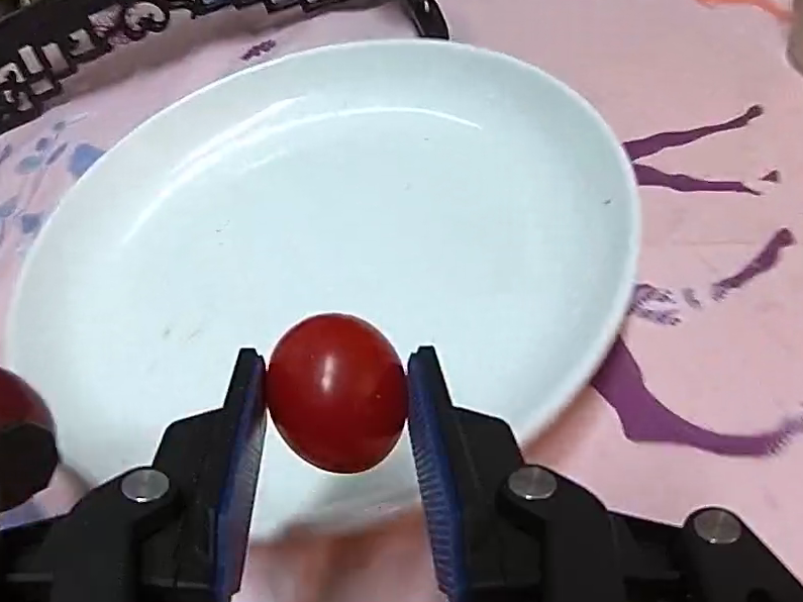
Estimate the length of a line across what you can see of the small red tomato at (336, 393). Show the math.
Real size ≈ 3.3 cm
Edges: (336, 313), (336, 474)
Apparent size = 474 - 313 = 161 px
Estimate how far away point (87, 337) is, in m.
0.247
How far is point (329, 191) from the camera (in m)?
0.287
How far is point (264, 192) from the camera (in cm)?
29.8
